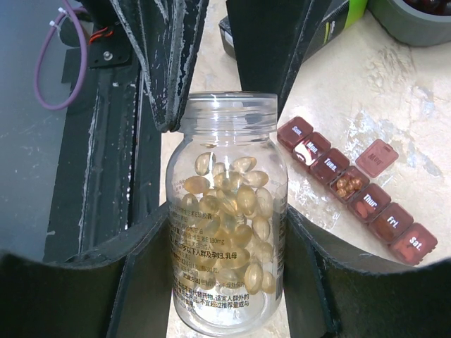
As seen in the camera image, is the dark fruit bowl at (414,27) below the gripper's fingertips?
No
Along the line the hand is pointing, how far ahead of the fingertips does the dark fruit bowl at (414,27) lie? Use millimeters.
264 mm
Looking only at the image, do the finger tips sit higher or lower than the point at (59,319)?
Higher
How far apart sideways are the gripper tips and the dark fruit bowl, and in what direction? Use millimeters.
Right by 221 mm
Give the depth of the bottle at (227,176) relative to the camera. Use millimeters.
98 mm
